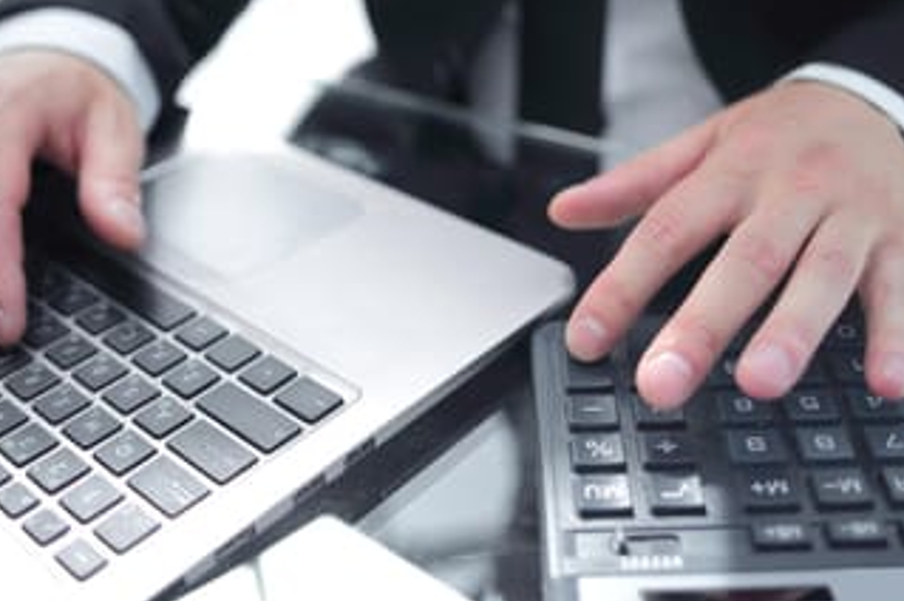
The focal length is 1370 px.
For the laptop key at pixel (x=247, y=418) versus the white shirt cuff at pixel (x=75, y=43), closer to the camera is the laptop key.
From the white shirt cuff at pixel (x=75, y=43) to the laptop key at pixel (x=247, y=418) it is 26 cm.
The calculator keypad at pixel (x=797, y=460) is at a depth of 39 cm.
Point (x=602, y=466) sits 39 cm from the camera.
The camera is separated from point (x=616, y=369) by 43 cm.
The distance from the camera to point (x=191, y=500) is 39 cm.
